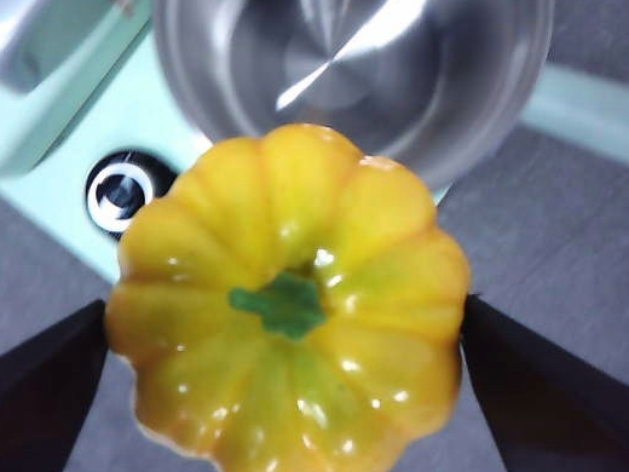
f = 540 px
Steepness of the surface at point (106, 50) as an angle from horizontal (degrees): 82
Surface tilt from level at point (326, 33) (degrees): 19
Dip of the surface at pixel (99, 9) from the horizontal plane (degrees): 38
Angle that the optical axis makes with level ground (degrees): 84
